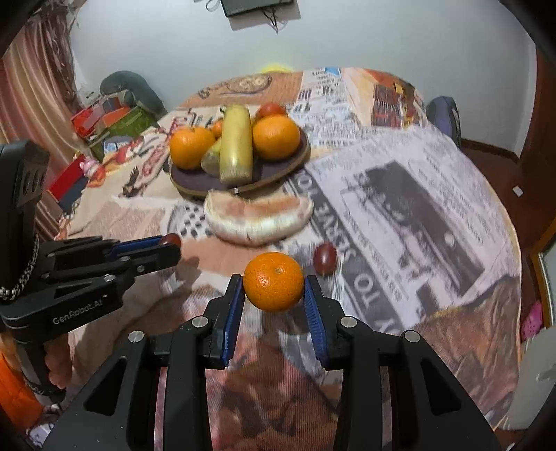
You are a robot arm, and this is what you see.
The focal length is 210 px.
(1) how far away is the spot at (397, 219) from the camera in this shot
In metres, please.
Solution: 0.181
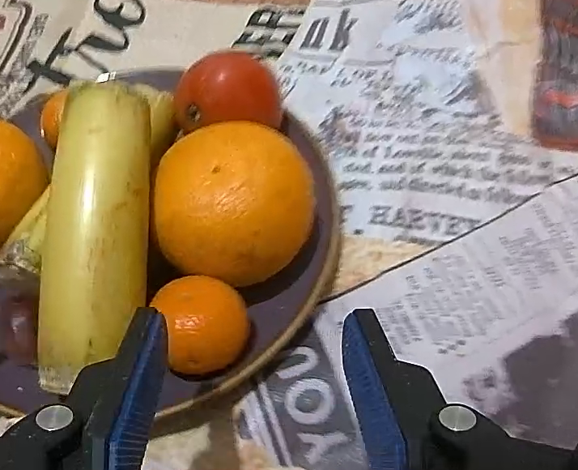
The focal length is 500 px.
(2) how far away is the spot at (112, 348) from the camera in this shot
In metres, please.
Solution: 0.142
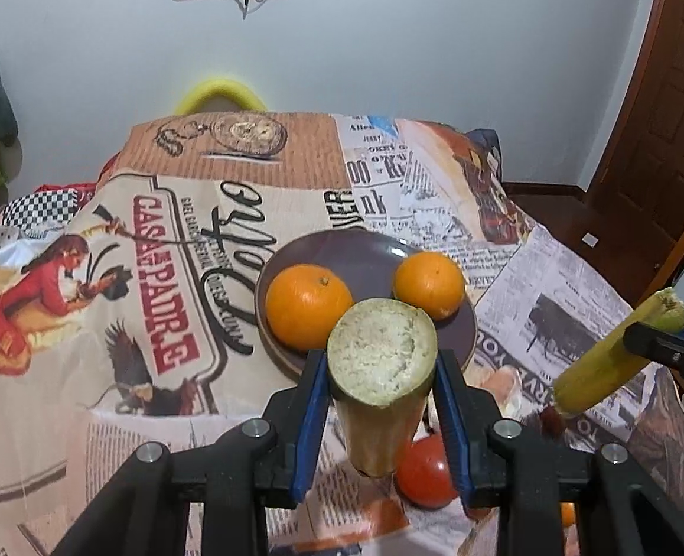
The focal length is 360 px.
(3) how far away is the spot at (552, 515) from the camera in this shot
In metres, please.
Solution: 0.046
